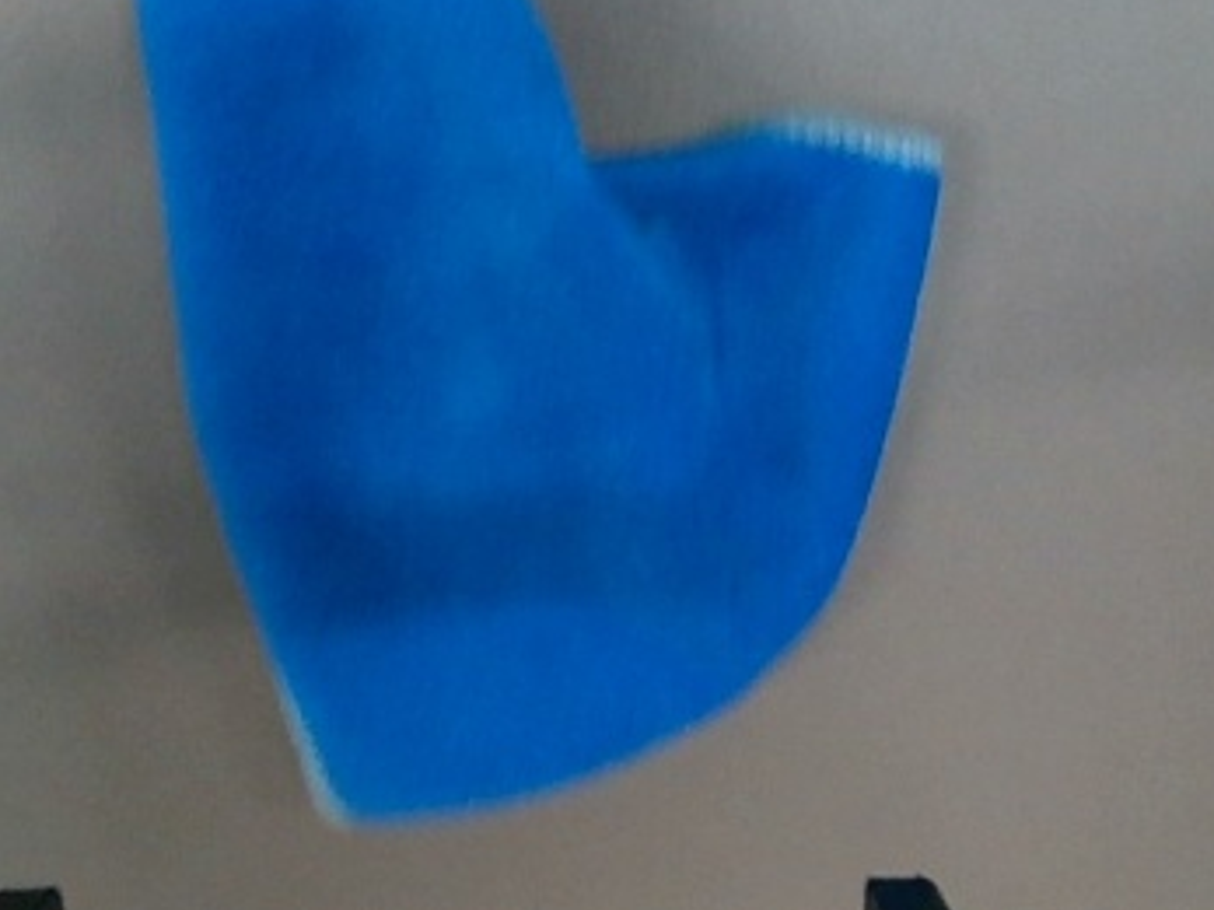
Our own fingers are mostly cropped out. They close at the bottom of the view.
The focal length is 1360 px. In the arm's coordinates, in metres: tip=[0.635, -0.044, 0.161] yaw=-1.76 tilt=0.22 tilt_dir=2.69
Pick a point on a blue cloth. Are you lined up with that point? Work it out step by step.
Blue cloth: pixel (540, 404)
Where the gripper would land: (538, 483)
Error right in the picture ≈ 0.001 m
Error up in the picture ≈ 0.018 m
Picture right, in the arm's axes = (cos(yaw), sin(yaw)) = (cos(-1.76), sin(-1.76)) = (-0.188, -0.982)
Picture up, in the arm's axes = (-sin(yaw), cos(yaw)) = (0.982, -0.188)
Move = error right × picture right + error up × picture up = 0.001 × (-0.188, -0.982) + 0.018 × (0.982, -0.188) = (0.017, -0.004) m
New position = tip + move = (0.635, -0.044) + (0.017, -0.004) = (0.652, -0.048) m
Length of the move = √(0.017² + (-0.004)²) = 0.017 m
Lined up (within 0.02 m)? 0.017 < 0.02, so yes
